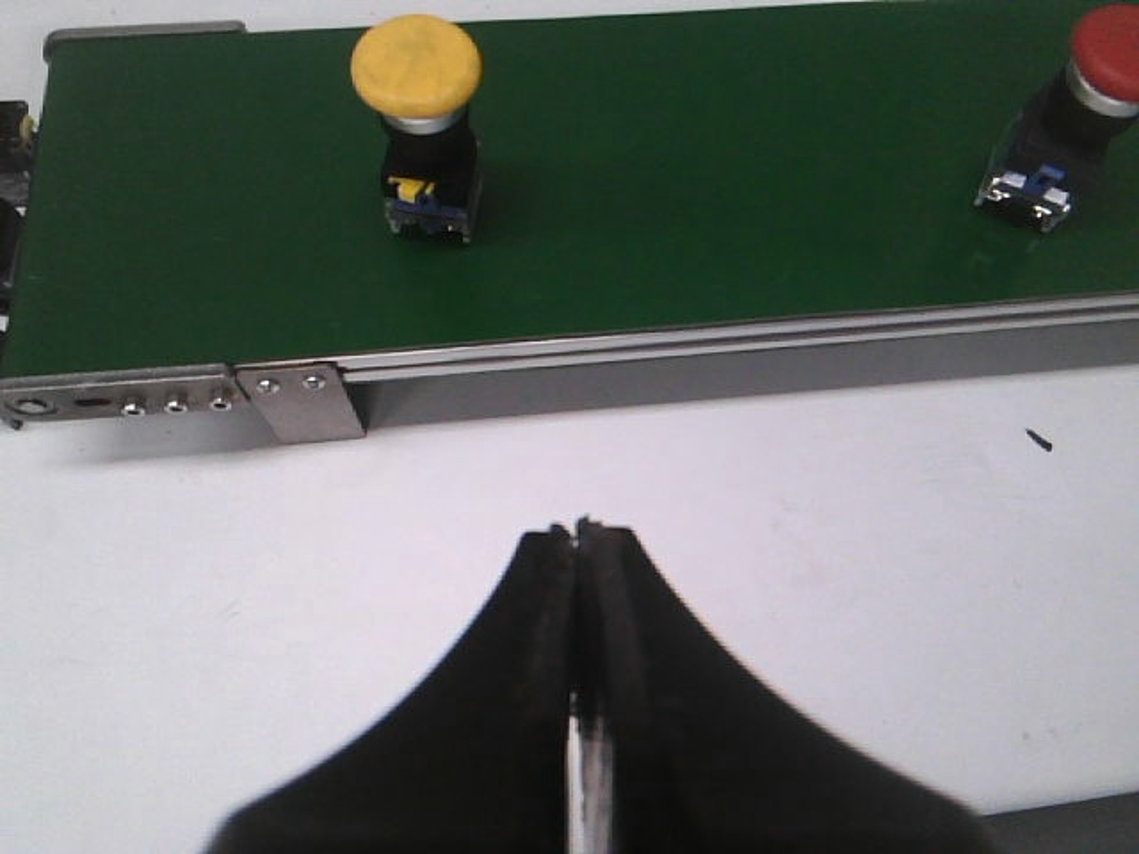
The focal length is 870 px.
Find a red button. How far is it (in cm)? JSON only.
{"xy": [1106, 40], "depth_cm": 28.4}
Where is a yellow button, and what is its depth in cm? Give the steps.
Position in the image: (417, 66)
Opposite edges: (351, 66), (481, 66)
Size in the image = 481 − 351 = 130 px
Actual size ≈ 3.9 cm
Depth = focal length × actual size / size in the image = 870 × 3.9 / 130 = 26.1 cm
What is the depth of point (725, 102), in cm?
35.9
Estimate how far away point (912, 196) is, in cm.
34.2
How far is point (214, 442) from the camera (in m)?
0.357
